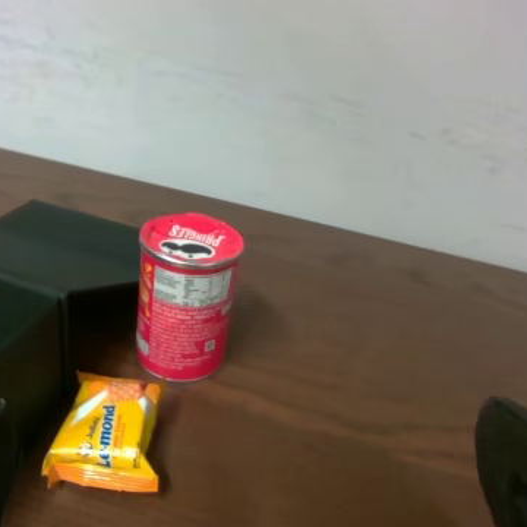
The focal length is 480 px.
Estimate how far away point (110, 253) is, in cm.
46.6
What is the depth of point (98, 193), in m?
0.584
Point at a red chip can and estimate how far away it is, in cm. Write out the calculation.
Pixel: (192, 246)
Opposite edges: (187, 380), (192, 213)
Apparent size = √((192 − 187)² + (380 − 213)²) = 167 px
Actual size ≈ 11.9 cm
Distance = focal length × actual size / apparent size = 480 × 11.9 / 167 = 34.2 cm
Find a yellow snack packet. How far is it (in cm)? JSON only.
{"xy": [94, 458], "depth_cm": 25.1}
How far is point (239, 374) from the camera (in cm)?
35.1
